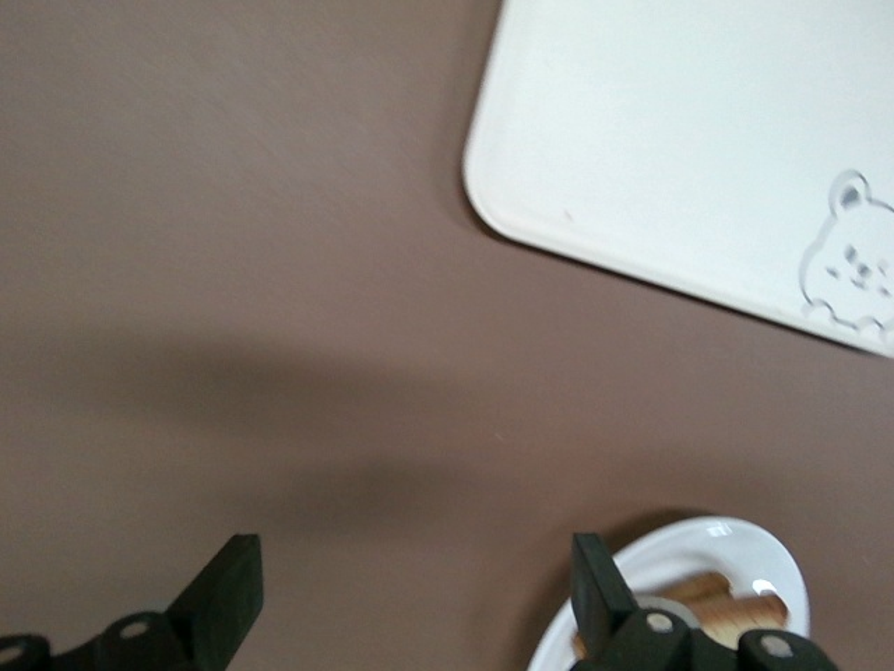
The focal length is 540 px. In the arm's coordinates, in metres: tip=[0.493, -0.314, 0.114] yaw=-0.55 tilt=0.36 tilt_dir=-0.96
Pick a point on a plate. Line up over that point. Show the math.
Plate: pixel (731, 545)
Spot straight below the gripper: (353, 414)
Error right in the image: about 0.229 m
Error up in the image: about -0.111 m
Image right, in the arm's axes = (cos(yaw), sin(yaw)) = (cos(-0.55), sin(-0.55)) = (0.853, -0.523)
Image up, in the arm's axes = (-sin(yaw), cos(yaw)) = (0.523, 0.853)
Move = error right * image right + error up * image up = 0.229 * (0.853, -0.523) + (-0.111) * (0.523, 0.853) = (0.137, -0.214) m
Target = tip + move = (0.493, -0.314) + (0.137, -0.214) = (0.630, -0.528) m
Distance to move = sqrt(0.137^2 + (-0.214)^2) = 0.254 m
Lined up to begin with (within 0.02 m)? 0.254 >= 0.02, so no
